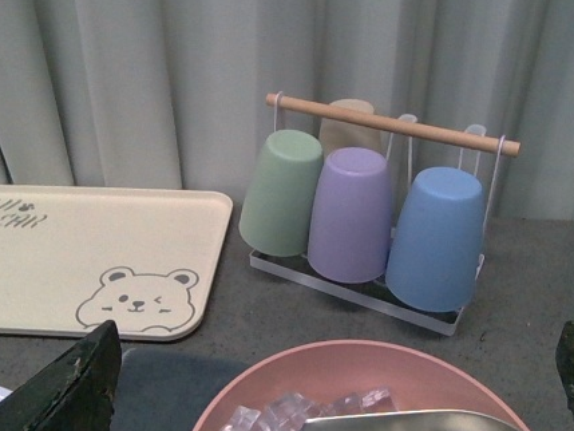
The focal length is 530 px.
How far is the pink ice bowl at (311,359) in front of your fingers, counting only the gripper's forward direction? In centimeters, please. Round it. 18 centimeters.
